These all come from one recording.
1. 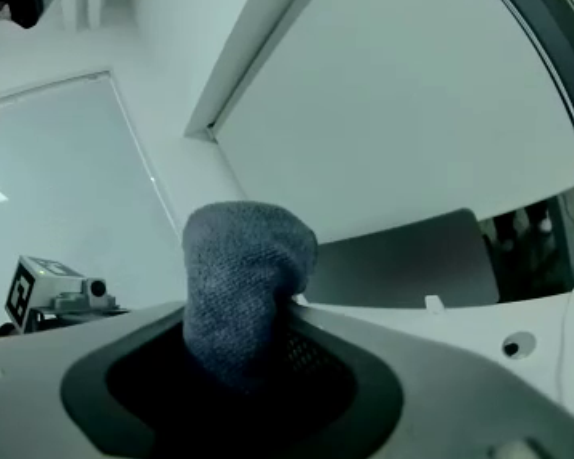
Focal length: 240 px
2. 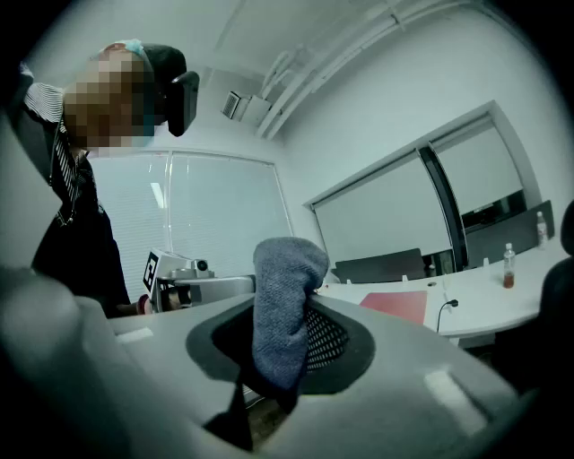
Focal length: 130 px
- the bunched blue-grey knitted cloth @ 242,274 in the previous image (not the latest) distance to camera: 9 centimeters
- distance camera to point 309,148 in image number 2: 140 centimeters
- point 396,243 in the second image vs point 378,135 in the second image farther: Point 396,243 in the second image
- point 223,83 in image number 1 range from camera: 84 centimeters
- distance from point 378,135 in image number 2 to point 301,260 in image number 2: 128 centimeters
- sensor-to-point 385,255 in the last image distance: 91 centimeters
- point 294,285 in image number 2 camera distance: 8 centimeters
